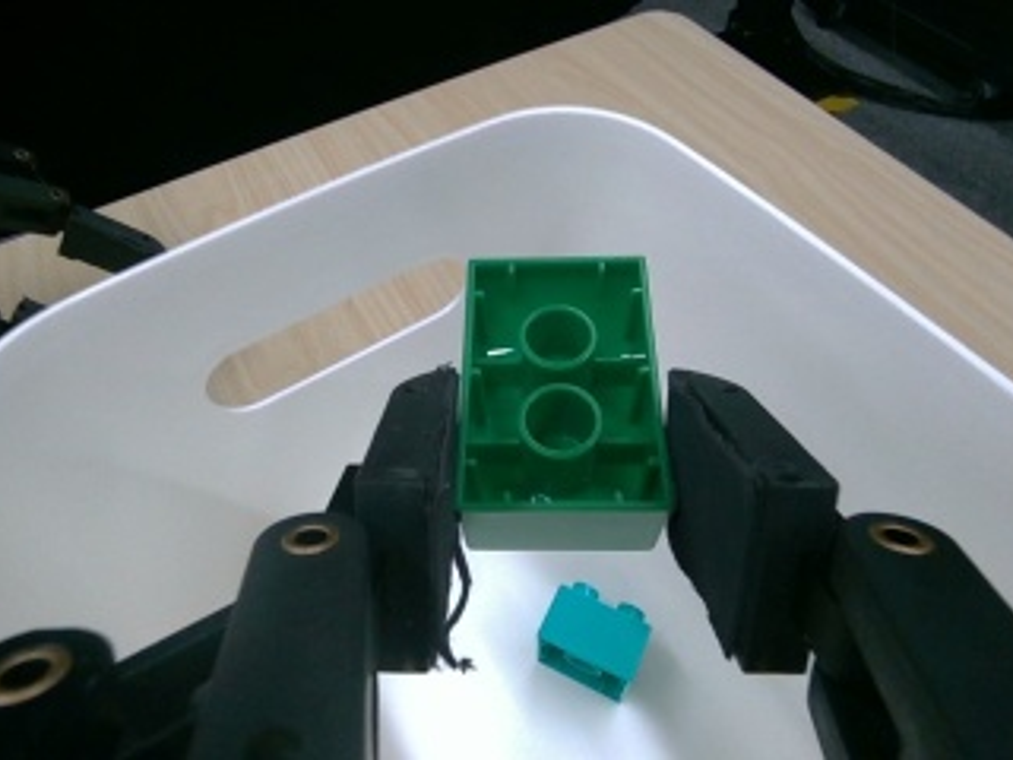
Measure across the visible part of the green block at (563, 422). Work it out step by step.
True size ≈ 4.7 cm
Edge pixels: (563, 258), (563, 546)
Size in pixels = 546 - 258 = 288 px
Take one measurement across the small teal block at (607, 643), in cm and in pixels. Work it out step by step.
True size ≈ 2.9 cm
Edge pixels: (549, 615), (640, 660)
Size in pixels = √((640 - 549)² + (660 - 615)²) = 102 px
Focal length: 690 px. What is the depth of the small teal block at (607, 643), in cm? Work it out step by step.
Distance from the camera = focal length × true size / size in pixels = 690 × 2.9 / 102 = 19.6 cm
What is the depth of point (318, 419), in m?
0.222
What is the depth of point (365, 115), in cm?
43.6
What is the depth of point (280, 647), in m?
0.054
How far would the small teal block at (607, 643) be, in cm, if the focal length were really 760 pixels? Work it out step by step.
Distance from the camera = focal length × true size / size in pixels = 760 × 2.9 / 102 = 21.6 cm
